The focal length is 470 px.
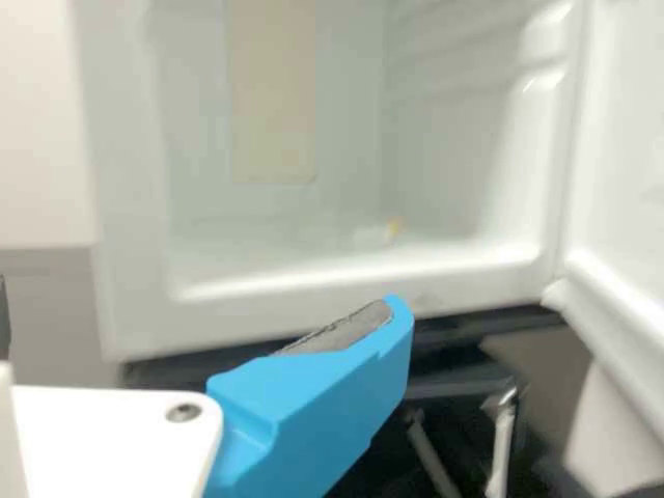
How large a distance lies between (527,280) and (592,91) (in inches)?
5.51

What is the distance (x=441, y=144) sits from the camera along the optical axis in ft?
1.544

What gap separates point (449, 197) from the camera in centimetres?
46.3

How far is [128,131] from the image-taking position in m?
0.241

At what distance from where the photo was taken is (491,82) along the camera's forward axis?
398 millimetres

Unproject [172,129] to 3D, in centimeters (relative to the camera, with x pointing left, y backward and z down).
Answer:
(17.2, -50.8, -12.9)

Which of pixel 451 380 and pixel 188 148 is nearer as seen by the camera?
pixel 451 380

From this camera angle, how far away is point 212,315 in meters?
0.278

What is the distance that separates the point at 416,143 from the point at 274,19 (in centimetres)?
20.5

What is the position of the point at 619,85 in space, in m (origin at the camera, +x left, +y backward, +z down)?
(-0.183, -0.298, -0.103)

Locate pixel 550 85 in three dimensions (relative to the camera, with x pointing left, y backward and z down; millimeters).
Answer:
(-159, -343, -118)

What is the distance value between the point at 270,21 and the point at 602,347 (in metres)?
0.444

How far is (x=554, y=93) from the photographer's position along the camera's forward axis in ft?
1.117

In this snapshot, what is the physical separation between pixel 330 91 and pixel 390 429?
0.384m

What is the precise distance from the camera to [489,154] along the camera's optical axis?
407 millimetres

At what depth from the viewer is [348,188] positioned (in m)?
0.578

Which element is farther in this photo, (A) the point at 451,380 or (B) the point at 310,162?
(B) the point at 310,162

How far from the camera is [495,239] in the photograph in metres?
0.400

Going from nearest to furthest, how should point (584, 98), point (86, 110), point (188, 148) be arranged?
point (86, 110)
point (584, 98)
point (188, 148)

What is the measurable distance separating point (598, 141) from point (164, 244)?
11.40 inches

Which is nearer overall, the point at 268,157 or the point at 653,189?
the point at 653,189

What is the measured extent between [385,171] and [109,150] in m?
0.383

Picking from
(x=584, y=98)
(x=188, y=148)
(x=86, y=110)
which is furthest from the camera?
(x=188, y=148)
